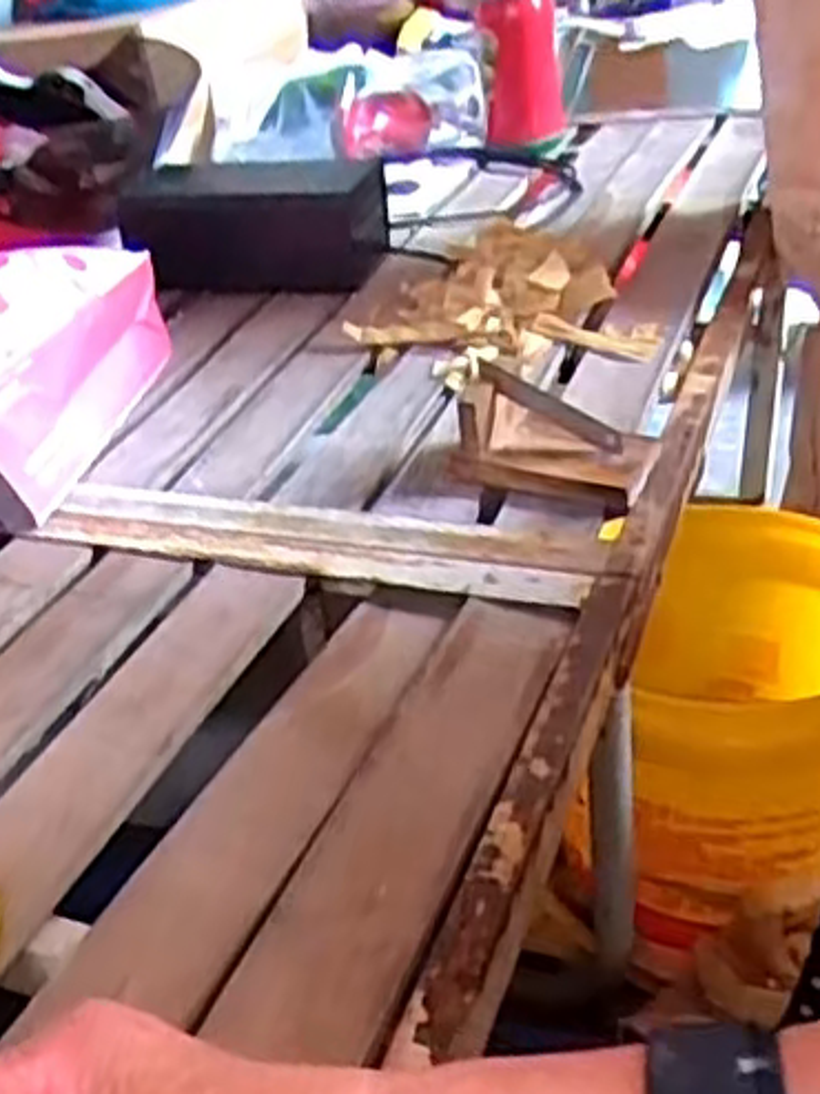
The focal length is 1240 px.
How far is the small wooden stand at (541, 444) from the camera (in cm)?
72.9
